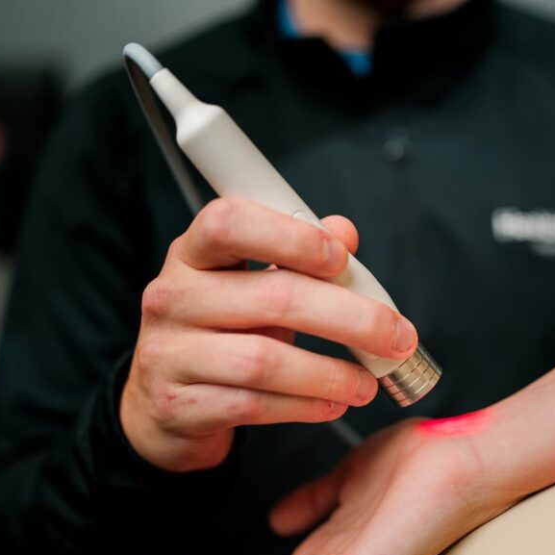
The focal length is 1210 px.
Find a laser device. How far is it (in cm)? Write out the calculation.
Pixel: (262, 189)
Opposite edges: (123, 49), (430, 389)
Apparent size = √((430 - 123)² + (389 - 49)²) = 458 px
Real size ≈ 18.0 cm
Distance = focal length × real size / apparent size = 1210 × 18.0 / 458 = 47.6 cm
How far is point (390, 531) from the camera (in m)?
0.478
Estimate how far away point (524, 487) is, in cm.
50.5
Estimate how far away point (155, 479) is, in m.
0.560
